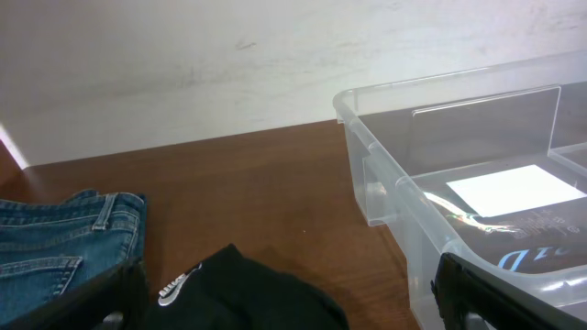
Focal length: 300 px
The black garment at 235,294 — how much sideways and how much up or down to line up, in inches? Round it. left: 2 inches, down: 5 inches
So is the blue cloth at 66,239 left of the fingers, or right of them? left
what's the side-to-side gap from the fingers to the container at 468,137
In inches, please. Round it. right: 9 inches
Which horizontal and vertical shift centers the end effector on the white logo at 170,292, in inches? Round it. left: 4 inches, down: 5 inches
Along the gripper's pointing direction, how far is the fingertip plane from the white logo at 170,292, in inches? Round it. 4 inches
Estimate depth: the container at 468,137. In inches, please. Round it. 15 inches
